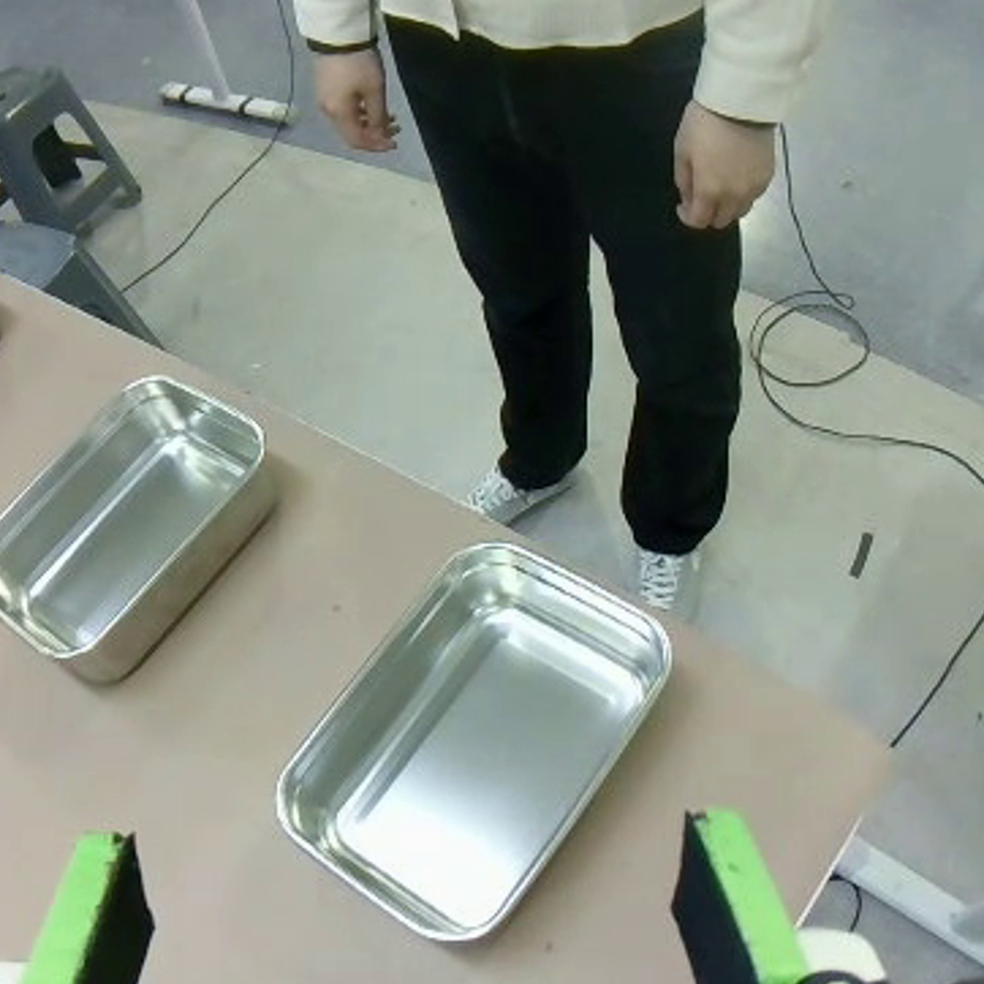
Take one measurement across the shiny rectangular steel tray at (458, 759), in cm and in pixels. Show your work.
Physical size ≈ 19.1 cm
Opposite edges: (362, 889), (586, 581)
Size in the image = √((586 − 362)² + (889 − 581)²) = 381 px
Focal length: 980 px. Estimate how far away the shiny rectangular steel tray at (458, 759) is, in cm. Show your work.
Depth = focal length × physical size ÷ size in the image = 980 × 19.1 ÷ 381 = 49.1 cm
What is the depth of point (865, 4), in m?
2.276
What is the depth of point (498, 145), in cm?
93.3
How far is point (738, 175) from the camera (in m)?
0.700
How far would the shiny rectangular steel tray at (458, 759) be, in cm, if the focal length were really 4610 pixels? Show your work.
Depth = focal length × physical size ÷ size in the image = 4610 × 19.1 ÷ 381 = 231.1 cm
